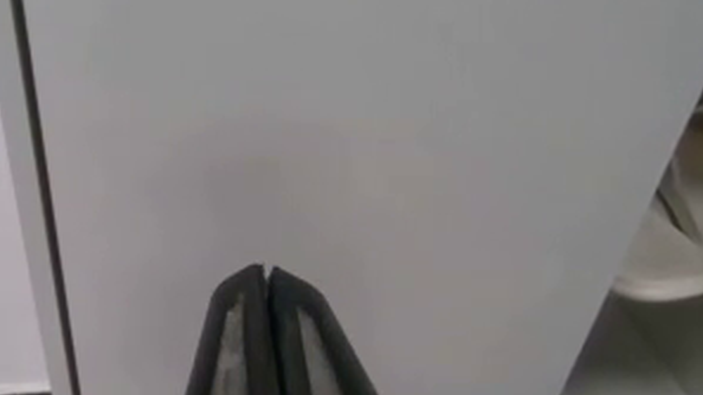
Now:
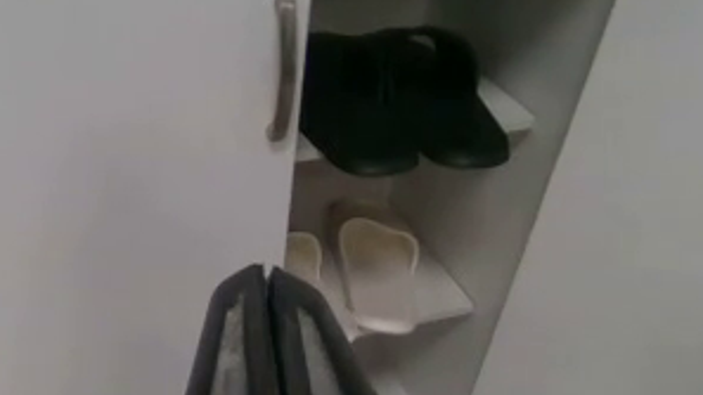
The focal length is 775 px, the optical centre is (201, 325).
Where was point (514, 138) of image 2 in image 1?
out of view
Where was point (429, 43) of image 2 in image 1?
out of view
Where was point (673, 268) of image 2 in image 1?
out of view
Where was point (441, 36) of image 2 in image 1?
out of view
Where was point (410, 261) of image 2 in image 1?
out of view
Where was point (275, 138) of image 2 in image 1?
out of view
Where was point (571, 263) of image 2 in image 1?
out of view
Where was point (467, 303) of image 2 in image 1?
out of view
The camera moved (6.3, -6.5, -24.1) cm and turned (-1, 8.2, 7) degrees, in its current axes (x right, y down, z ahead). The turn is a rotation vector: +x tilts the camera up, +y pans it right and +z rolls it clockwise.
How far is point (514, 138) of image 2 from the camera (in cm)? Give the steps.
Same point in image 1: out of view, so can't triangulate
Depth by eye: about 58.9 cm
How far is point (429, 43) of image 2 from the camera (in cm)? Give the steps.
Same point in image 1: out of view, so can't triangulate
Depth by eye: about 60.0 cm
